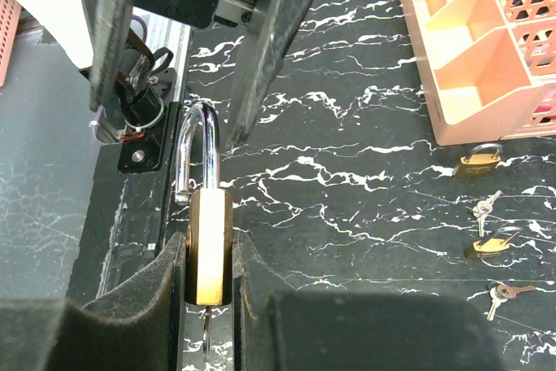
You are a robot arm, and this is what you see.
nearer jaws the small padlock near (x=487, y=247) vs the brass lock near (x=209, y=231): the brass lock
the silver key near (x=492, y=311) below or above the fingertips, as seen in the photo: below
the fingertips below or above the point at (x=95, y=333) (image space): above
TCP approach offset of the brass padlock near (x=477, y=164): 7 inches
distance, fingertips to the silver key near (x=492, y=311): 5 inches
